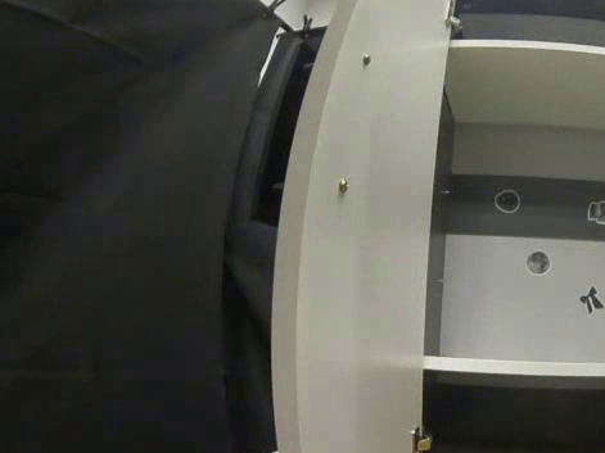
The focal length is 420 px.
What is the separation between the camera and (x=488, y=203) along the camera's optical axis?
0.600 meters

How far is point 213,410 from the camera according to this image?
0.785m

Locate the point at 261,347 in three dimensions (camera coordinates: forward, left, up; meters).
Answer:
(0.884, 0.105, -0.290)

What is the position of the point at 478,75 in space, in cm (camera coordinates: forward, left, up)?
(47.4, -20.4, 23.4)

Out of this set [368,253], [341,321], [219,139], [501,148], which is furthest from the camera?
[219,139]

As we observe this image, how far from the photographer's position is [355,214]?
22.7 cm

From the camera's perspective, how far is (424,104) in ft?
1.170

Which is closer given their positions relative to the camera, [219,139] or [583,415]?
[583,415]

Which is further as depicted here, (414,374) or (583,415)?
(583,415)

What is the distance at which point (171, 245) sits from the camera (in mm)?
798

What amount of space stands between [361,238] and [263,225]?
72.0 centimetres

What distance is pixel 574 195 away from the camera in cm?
54.0

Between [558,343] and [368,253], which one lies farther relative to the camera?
[558,343]

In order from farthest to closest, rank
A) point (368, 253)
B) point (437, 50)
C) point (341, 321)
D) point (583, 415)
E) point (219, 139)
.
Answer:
1. point (219, 139)
2. point (583, 415)
3. point (437, 50)
4. point (368, 253)
5. point (341, 321)

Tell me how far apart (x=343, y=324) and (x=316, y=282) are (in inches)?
1.59

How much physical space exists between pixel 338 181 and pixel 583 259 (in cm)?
51.7

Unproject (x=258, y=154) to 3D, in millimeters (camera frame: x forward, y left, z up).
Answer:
(981, 115, 192)

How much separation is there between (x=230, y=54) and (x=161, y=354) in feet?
2.457

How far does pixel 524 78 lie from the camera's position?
453 mm

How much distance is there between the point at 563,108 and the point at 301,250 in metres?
0.534

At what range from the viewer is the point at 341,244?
0.694 ft

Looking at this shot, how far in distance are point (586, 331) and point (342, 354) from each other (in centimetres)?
50.9

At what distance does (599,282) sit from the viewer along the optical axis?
49.9cm
